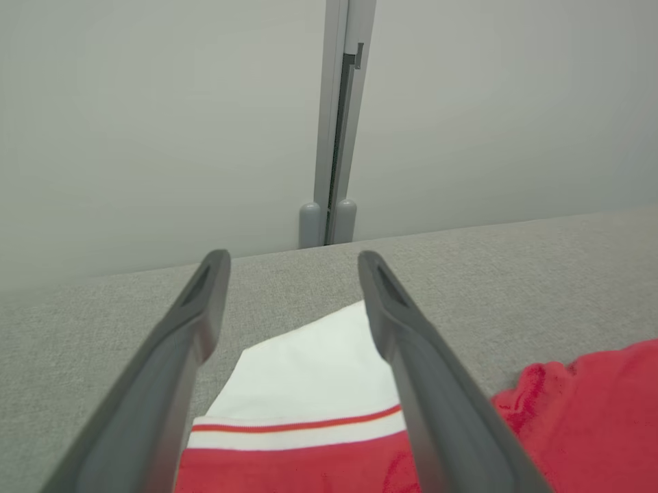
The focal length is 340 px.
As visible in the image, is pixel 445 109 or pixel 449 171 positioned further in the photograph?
pixel 449 171

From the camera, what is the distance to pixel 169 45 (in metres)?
0.403

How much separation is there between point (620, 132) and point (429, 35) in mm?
489

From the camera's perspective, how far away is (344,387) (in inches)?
8.27

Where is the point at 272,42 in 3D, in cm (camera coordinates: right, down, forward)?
(-7.6, -27.4, 43.4)

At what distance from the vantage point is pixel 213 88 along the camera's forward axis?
451 mm

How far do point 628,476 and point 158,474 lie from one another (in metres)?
0.243

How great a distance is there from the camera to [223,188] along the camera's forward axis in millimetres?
553

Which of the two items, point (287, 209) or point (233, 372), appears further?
point (287, 209)

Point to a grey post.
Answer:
(335, 137)

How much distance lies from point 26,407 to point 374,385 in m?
0.218

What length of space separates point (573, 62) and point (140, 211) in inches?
30.04

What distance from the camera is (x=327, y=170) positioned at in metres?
0.585

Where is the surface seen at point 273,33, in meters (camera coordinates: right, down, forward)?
(-0.073, -0.283, 0.427)

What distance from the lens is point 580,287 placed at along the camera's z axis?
0.307m

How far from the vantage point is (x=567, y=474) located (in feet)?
0.595

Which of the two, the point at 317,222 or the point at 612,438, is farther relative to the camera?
the point at 317,222

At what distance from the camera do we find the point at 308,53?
0.455m
